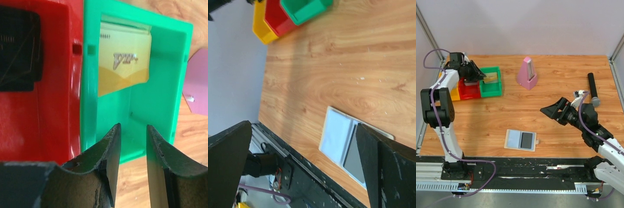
What's the distance to the point at (58,186) from the camera position? Measure in centimeters.

3.4 centimeters.

How far away from the viewer does the green bin at (156,93) sit? Measure in centimeters.

22.0 centimeters.

Give me the direct distance from the point at (195,50) to the red bin at (13,121). Measure in centimeters.

30.1 centimeters.

Depth estimate for the red bin at (13,121), please. Measure in centimeters.

19.4 centimeters.

how far the yellow-gold card at (123,58) from the green bin at (156,93)
Measure in centimeters.

6.0 centimeters.

Which of the point at (17,44) and the yellow-gold card at (123,58) is at the front, depth-wise?

The point at (17,44).

